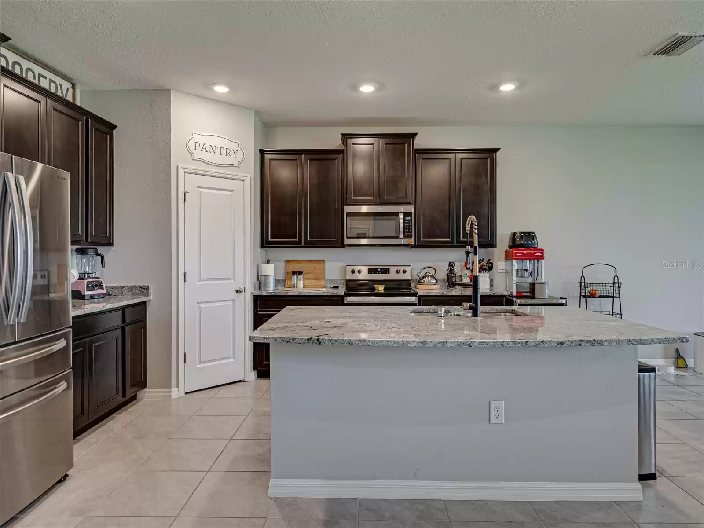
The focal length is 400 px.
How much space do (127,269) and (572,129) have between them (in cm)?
490

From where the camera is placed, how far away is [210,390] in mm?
3752

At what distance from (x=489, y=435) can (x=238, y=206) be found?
303 centimetres

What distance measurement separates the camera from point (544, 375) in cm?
200

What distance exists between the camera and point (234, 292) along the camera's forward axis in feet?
13.0

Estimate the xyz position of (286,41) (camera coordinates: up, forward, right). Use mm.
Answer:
(1513, 2740, -447)

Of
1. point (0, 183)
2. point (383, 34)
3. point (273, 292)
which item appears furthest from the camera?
point (273, 292)

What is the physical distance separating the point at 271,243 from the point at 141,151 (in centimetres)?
147

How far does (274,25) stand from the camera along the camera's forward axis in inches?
101

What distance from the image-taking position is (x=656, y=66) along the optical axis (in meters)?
3.10

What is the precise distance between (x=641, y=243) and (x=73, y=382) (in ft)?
18.4

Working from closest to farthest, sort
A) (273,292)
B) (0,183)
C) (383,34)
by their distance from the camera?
(0,183), (383,34), (273,292)

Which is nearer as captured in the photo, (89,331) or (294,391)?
(294,391)

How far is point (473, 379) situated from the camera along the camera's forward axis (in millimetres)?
2008

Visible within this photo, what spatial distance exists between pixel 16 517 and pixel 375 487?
171 centimetres

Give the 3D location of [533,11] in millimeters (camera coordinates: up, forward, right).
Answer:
(1505, 2398, 1083)

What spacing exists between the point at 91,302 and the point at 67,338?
93 cm

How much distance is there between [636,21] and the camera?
8.16 feet

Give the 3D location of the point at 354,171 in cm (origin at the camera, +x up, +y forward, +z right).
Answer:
(97, 425, 3)

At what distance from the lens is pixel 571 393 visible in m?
2.00

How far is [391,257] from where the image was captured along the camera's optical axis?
182 inches

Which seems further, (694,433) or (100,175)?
(100,175)
